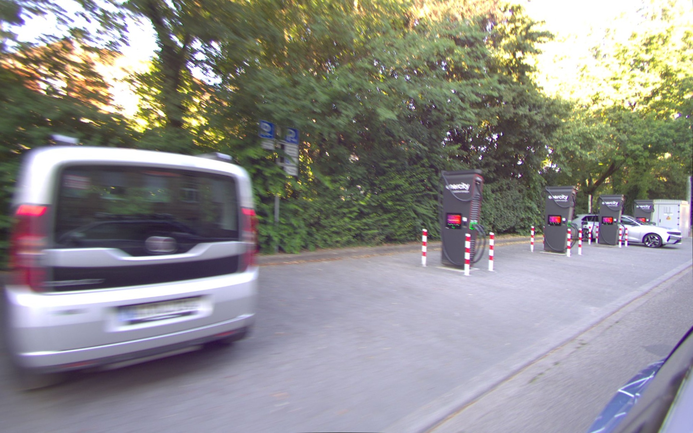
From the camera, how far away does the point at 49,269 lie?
242cm

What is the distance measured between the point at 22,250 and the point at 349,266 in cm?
645

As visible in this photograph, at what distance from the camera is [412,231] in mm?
13002

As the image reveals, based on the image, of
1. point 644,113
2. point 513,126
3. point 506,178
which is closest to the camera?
point 513,126

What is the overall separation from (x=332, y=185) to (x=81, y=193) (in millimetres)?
7800

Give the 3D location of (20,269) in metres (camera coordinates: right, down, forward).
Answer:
(-2.16, 0.37, 2.40)

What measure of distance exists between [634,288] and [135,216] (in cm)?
882

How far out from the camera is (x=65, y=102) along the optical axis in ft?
22.8

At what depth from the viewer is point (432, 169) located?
1392 centimetres

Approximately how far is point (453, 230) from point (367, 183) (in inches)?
131

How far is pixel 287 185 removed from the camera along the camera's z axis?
10.2 metres

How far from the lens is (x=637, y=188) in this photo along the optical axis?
34239mm

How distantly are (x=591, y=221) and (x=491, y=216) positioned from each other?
21.1 feet

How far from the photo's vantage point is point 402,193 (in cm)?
1246

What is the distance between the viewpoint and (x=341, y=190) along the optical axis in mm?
10611

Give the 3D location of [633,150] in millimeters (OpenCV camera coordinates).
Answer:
(19537, -4016, 24010)

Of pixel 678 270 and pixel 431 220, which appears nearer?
pixel 678 270

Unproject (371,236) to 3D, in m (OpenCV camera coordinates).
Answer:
(0.99, 0.79, 12.04)

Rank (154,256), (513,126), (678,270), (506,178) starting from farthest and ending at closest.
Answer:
1. (506,178)
2. (513,126)
3. (678,270)
4. (154,256)

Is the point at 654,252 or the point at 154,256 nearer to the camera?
the point at 154,256

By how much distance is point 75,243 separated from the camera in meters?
2.47

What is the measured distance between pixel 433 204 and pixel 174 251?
1165 centimetres

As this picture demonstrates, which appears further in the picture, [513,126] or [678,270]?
[513,126]
